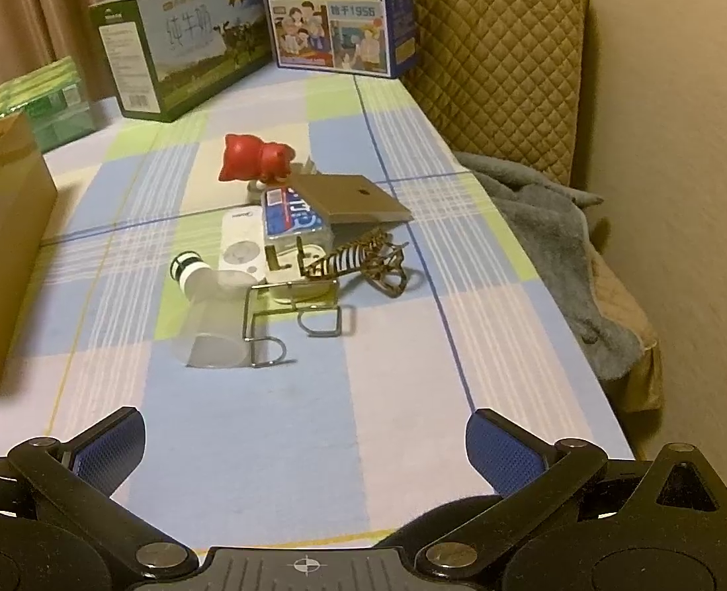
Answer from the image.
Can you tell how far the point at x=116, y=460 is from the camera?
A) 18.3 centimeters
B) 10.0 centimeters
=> B) 10.0 centimeters
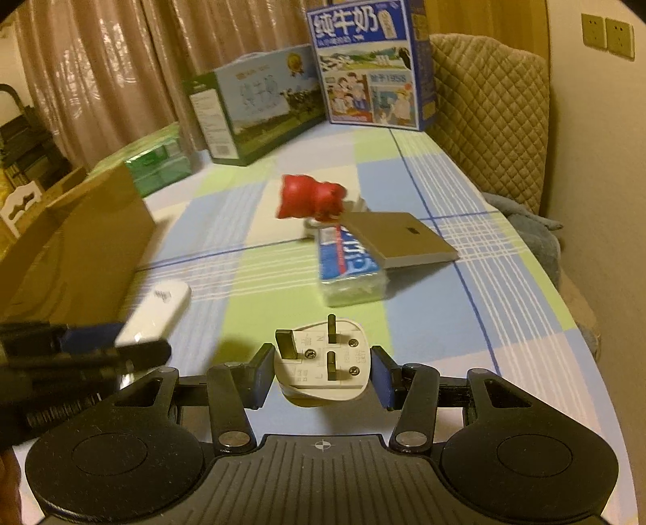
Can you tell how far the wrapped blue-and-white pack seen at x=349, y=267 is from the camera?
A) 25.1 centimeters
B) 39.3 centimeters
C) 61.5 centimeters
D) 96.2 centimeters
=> A) 25.1 centimeters
